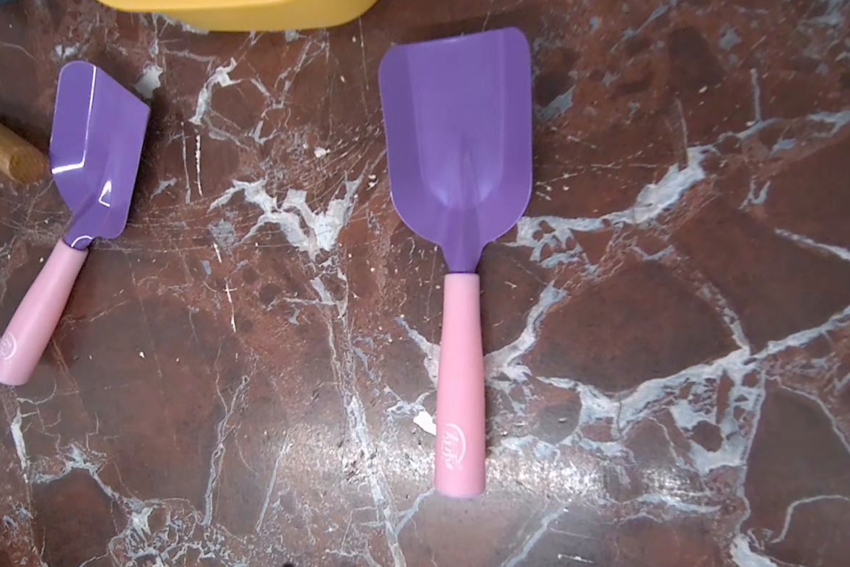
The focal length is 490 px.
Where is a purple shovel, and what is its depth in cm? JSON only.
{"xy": [101, 114], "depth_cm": 28.7}
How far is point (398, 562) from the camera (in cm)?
28.8
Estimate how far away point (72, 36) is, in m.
0.30
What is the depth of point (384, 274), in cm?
26.6
